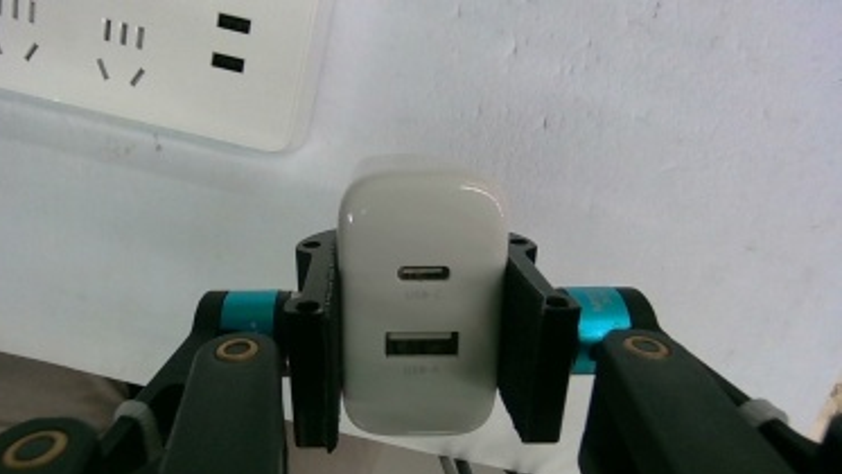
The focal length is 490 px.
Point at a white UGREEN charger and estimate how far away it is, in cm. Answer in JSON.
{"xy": [421, 231], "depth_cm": 9.5}
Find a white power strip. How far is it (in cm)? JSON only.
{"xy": [195, 66], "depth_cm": 18.3}
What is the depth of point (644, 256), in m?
0.219
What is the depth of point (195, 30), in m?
0.180
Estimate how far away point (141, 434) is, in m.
0.069
